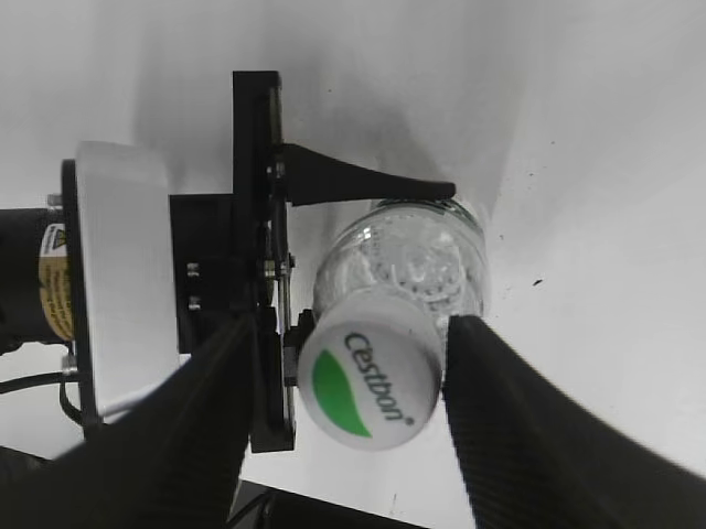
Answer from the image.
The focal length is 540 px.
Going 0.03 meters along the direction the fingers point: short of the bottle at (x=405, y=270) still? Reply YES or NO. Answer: YES.
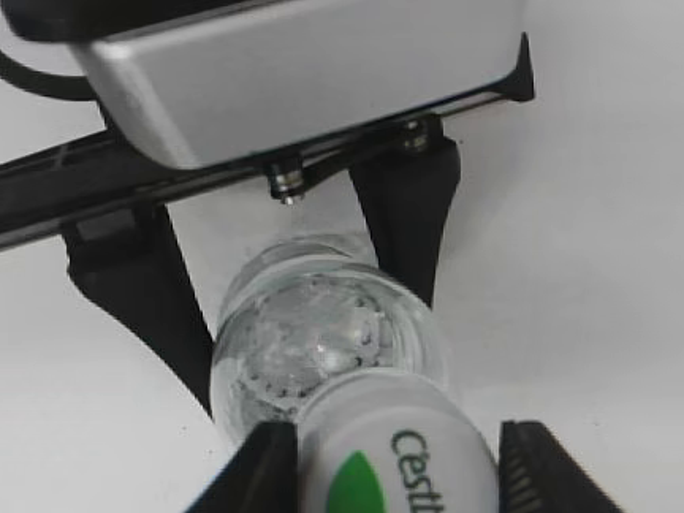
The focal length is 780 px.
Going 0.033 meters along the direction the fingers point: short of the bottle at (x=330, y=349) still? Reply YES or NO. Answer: YES.
